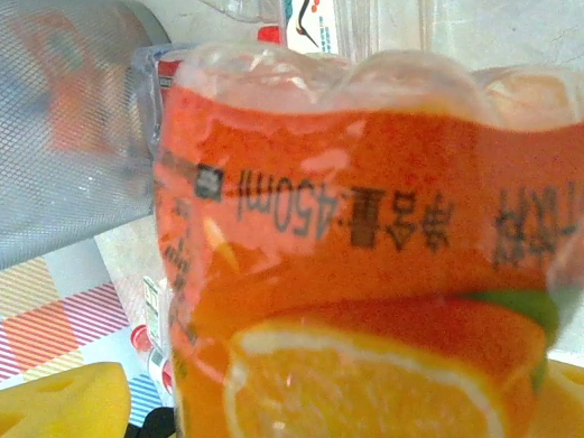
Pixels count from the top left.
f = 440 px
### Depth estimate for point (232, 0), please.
Approx. 22.4 centimeters.

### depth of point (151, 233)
Approx. 55.0 centimeters.

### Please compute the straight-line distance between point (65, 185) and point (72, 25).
Approx. 12.6 centimeters.

